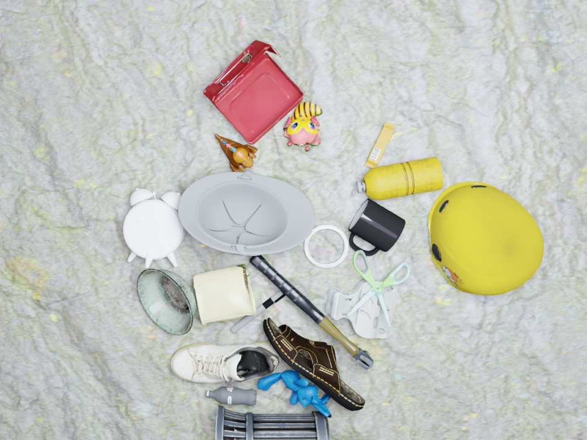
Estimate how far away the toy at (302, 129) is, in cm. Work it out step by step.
Edge pixels: (306, 101), (306, 151)
Real size ≈ 10.3 cm
Size in the image = 151 - 101 = 50 px
Focal length ≈ 560 px
Distance = focal length × real size / size in the image = 560 × 10.3 / 50 = 115.4 cm
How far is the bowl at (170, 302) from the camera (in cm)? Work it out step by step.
Edge pixels: (143, 270), (190, 329)
Real size ≈ 15.8 cm
Size in the image = √((190 - 143)² + (329 - 270)²) = 75 px
Distance = focal length × real size / size in the image = 560 × 15.8 / 75 = 118.0 cm
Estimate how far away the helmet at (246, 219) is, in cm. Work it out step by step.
Edge pixels: (179, 203), (314, 223)
Real size ≈ 28.1 cm
Size in the image = √((314 - 179)² + (223 - 203)²) = 136 px
Distance = focal length × real size / size in the image = 560 × 28.1 / 136 = 115.7 cm
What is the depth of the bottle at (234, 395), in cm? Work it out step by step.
Edge pixels: (205, 394), (256, 397)
Real size ≈ 11.0 cm
Size in the image = √((256 - 205)² + (397 - 394)²) = 51 px
Distance = focal length × real size / size in the image = 560 × 11.0 / 51 = 120.8 cm
